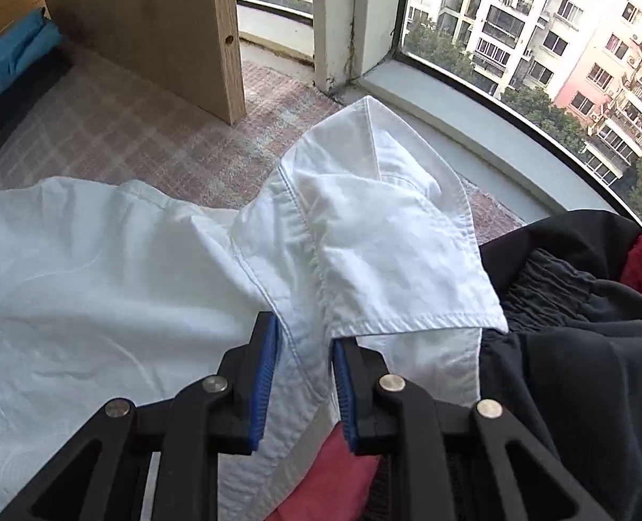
* **the surface at x=81, y=163 camera distance:** 22.4 cm.
* **the pink garment at x=323, y=504 camera distance:** 12.9 cm.
* **the surface at x=348, y=472-the surface at x=119, y=243 closer to camera:** The surface at x=348, y=472.
* **distance from camera to the surface at x=210, y=100:** 22.5 cm.
* **the surface at x=363, y=82 camera distance:** 23.6 cm.
